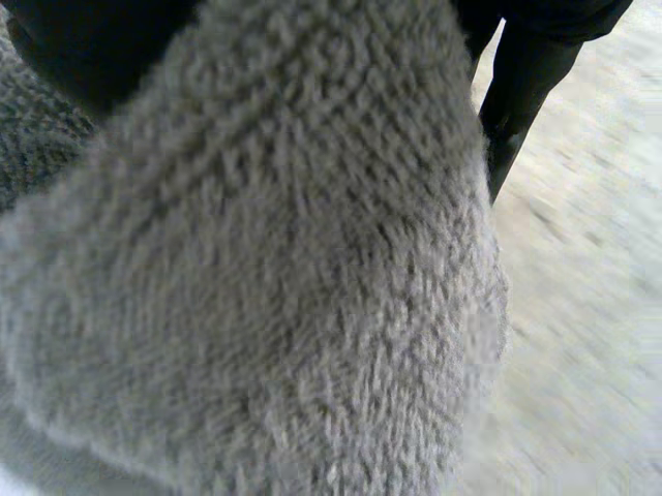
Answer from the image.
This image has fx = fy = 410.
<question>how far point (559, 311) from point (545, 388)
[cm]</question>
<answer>My estimate is 8.8 cm.</answer>
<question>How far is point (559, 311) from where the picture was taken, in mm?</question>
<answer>462 mm from the camera.</answer>
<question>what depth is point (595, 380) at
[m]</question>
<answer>Its depth is about 0.434 m.</answer>
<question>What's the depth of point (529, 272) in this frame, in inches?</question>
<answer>Estimated at 18.9 in.</answer>
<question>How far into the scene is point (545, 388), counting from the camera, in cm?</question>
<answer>I'd say 43.4 cm.</answer>
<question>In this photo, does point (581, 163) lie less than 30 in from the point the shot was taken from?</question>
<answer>yes</answer>
